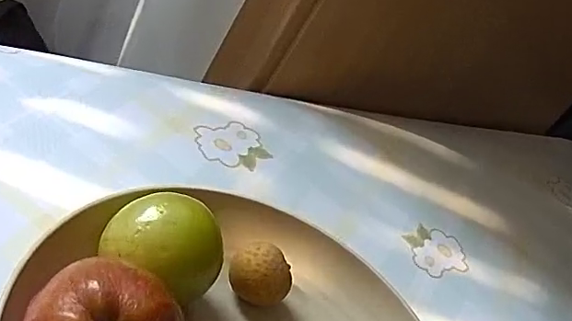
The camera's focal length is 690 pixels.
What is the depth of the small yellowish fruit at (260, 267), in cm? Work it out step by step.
Physical size: about 3.0 cm
Edge pixels: (260, 239), (260, 308)
Apparent size = 308 - 239 = 69 px
Depth = focal length * physical size / apparent size = 690 * 3.0 / 69 = 30.0 cm
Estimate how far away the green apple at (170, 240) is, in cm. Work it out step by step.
Physical size: about 4.5 cm
Edge pixels: (120, 209), (220, 272)
Apparent size = sqrt((220 - 120)^2 + (272 - 209)^2) = 118 px
Depth = focal length * physical size / apparent size = 690 * 4.5 / 118 = 26.3 cm
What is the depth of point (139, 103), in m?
0.356
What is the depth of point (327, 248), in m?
0.320
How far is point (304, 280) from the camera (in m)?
0.317
